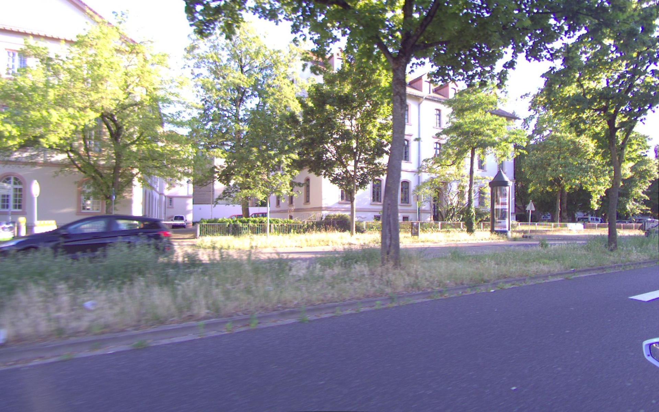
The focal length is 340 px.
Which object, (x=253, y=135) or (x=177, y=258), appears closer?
(x=177, y=258)

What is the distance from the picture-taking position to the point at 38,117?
568 inches

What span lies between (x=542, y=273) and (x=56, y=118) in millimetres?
18665

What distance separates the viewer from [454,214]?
3323cm

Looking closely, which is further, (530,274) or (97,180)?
(97,180)

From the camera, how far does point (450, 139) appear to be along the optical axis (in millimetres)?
23668

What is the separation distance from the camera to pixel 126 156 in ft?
60.2

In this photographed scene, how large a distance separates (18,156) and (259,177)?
49.6ft

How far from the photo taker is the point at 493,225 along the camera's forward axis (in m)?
27.3

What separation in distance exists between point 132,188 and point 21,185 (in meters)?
5.92

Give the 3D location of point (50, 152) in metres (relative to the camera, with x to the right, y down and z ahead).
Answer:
(-14.68, -2.81, 17.60)

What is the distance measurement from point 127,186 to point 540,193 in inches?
1759

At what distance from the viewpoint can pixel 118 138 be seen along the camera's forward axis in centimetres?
1912

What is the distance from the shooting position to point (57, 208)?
21496mm

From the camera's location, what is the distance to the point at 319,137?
64.3 ft

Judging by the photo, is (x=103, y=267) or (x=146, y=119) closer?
(x=103, y=267)

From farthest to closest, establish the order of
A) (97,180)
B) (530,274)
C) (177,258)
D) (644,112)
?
(97,180)
(644,112)
(530,274)
(177,258)

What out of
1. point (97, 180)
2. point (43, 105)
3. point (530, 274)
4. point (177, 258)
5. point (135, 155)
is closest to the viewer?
point (177, 258)

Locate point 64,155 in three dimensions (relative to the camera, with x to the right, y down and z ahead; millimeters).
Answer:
(-14116, -2701, 17820)

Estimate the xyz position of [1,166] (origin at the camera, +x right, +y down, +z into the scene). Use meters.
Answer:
(-19.97, -2.43, 20.45)

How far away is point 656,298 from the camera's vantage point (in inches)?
238

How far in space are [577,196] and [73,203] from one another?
5434 centimetres

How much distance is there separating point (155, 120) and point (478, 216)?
28411 mm
